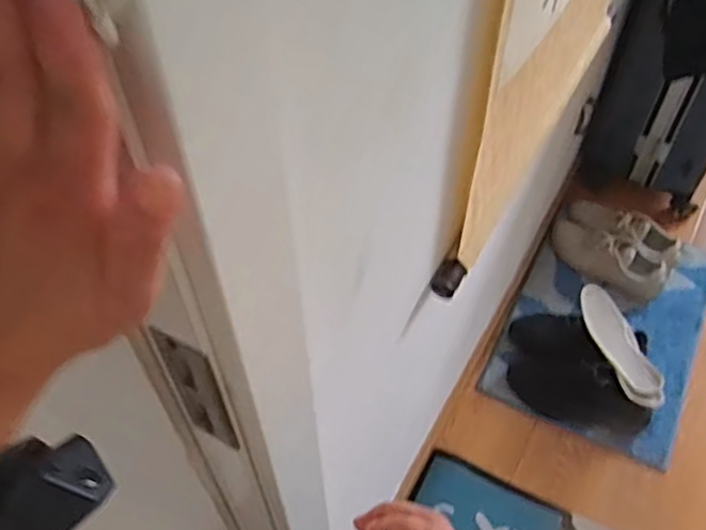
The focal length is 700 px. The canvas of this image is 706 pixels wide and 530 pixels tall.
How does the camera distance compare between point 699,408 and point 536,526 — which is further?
point 699,408

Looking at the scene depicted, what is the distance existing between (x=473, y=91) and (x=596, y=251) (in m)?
1.178

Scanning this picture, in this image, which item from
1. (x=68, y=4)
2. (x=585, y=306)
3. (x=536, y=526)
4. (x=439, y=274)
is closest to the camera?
(x=68, y=4)

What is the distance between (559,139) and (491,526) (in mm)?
791

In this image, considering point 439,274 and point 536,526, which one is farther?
point 536,526

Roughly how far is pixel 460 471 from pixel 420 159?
3.173 ft

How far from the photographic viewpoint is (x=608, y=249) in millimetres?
1666

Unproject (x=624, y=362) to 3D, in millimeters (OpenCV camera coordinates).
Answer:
(550, 198, 1406)

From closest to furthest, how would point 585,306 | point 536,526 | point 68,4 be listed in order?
point 68,4 < point 536,526 < point 585,306

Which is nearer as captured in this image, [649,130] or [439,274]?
[439,274]

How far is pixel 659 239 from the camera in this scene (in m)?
1.651

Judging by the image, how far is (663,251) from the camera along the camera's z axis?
164.5 centimetres

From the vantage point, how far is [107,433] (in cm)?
124.1

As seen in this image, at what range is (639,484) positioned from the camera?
143.2 cm

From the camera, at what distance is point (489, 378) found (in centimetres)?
152.3

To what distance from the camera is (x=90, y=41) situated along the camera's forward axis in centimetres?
19.9

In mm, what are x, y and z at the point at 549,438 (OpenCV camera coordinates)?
(413, 365, 1464)

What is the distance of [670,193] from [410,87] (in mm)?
1447

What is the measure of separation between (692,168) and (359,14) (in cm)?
153.9

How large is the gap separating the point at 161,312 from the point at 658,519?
1.329 meters

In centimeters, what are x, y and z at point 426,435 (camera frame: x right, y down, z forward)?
(14.1, 32.6, 133.9)

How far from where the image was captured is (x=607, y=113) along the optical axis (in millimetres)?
1565

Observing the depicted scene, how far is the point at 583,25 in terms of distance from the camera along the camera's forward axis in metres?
0.967
